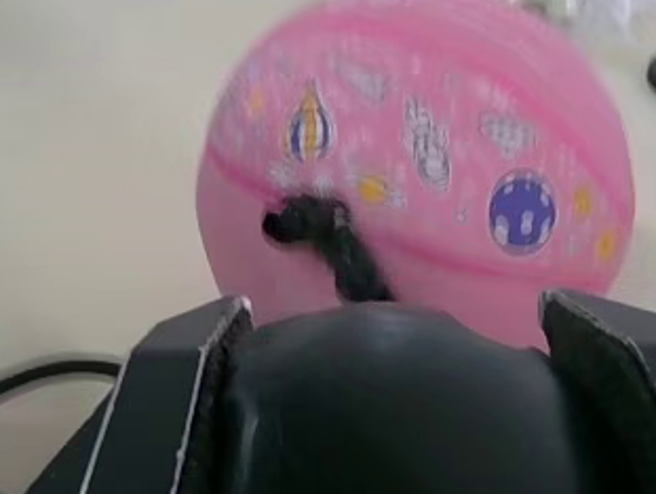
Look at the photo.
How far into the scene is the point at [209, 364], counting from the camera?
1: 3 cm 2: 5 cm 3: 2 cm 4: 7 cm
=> 4: 7 cm
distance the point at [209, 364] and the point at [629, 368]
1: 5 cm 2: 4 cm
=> 2: 4 cm
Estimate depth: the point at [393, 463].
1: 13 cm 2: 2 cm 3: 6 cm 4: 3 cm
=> 3: 6 cm
